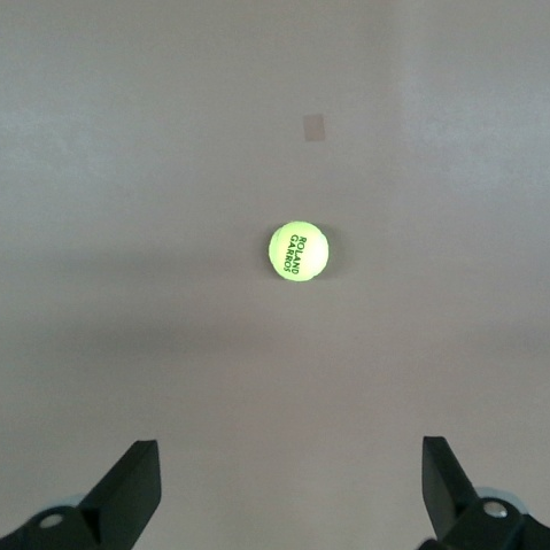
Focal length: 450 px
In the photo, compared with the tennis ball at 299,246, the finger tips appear lower.
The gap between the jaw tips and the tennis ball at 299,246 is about 33.9 centimeters.
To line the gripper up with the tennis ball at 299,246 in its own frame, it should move 1.5 centimeters to the left and 7.1 centimeters up.
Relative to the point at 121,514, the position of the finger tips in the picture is higher.
